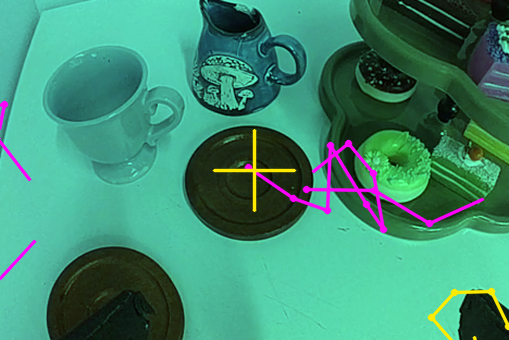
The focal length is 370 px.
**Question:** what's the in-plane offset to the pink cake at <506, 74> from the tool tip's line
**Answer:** Go 13.0 cm right and 2.6 cm up.

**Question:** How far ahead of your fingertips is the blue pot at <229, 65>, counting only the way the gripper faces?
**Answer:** Still 25.9 cm.

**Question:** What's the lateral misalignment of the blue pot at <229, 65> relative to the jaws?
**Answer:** It's 6.8 cm left.

